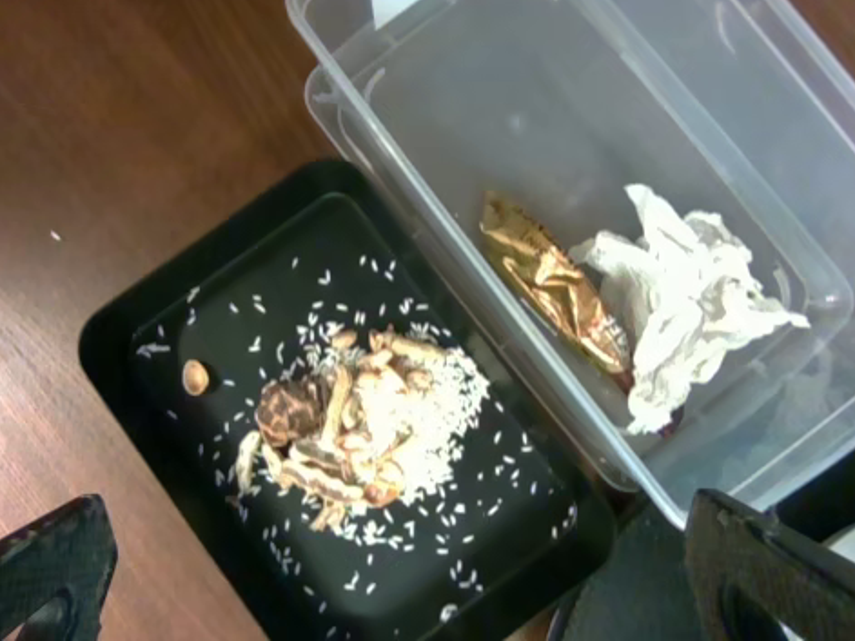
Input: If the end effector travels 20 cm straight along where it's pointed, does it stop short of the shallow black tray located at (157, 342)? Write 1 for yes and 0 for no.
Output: 1
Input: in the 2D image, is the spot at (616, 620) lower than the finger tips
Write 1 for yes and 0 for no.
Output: 1.
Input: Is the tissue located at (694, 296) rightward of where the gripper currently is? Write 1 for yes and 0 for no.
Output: 1
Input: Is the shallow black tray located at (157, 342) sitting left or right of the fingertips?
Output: Left.
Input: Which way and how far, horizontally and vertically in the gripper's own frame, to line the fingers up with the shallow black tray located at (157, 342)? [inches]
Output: Left by 5.9 in; down by 3.9 in.
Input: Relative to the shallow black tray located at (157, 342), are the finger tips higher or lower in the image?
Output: Lower.
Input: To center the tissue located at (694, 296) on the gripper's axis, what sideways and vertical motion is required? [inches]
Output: Right by 6.1 in; down by 2.2 in.
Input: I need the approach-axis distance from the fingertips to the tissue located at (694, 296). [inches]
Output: 8.5 in.
